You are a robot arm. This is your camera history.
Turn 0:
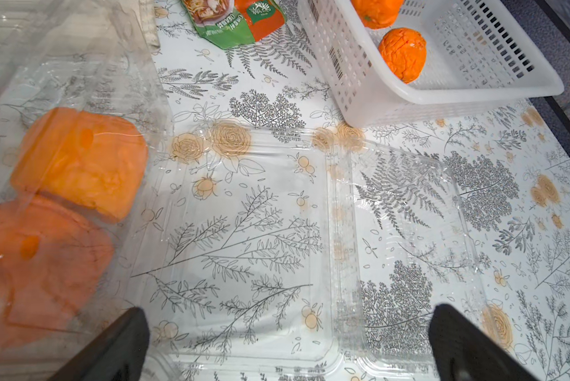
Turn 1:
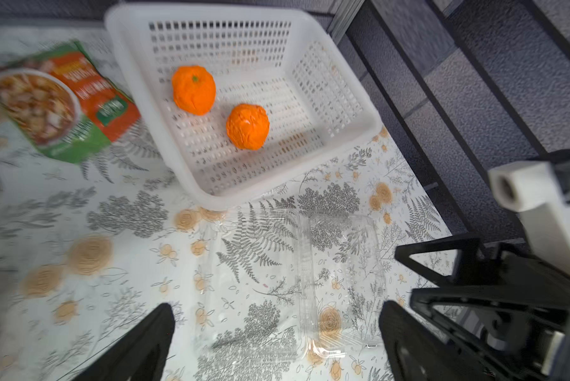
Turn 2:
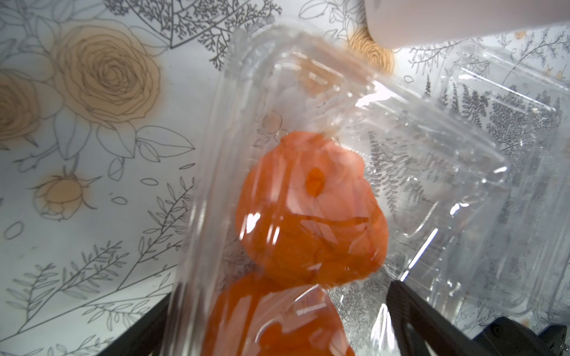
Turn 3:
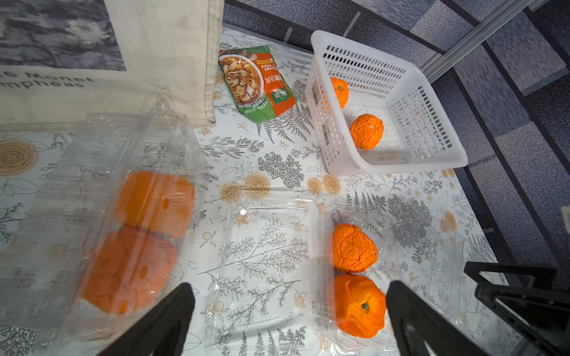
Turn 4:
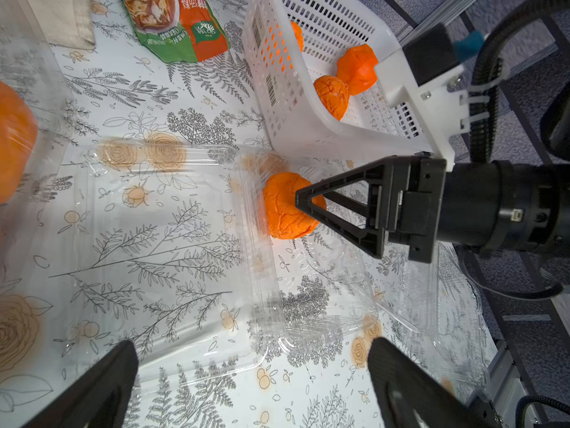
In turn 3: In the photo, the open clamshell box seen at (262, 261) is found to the left of the gripper.
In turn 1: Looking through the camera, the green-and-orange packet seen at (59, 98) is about 27.1 centimetres away.
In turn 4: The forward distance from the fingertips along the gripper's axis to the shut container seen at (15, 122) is 6.9 centimetres.
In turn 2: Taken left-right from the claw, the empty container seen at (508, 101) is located 21.3 centimetres to the right.
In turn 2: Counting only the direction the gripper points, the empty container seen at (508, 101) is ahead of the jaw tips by 14.0 centimetres.
